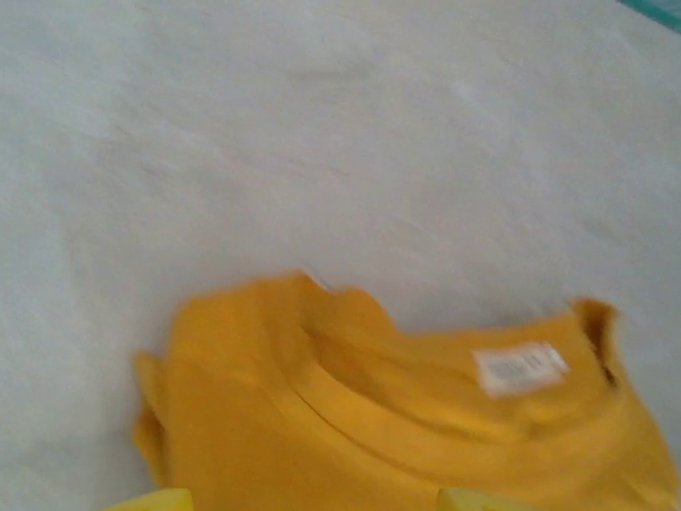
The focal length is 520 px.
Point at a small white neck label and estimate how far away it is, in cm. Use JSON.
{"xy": [520, 370], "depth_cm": 21.5}
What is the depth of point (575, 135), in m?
0.329
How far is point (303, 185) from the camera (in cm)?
24.6
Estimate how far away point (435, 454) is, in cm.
18.5
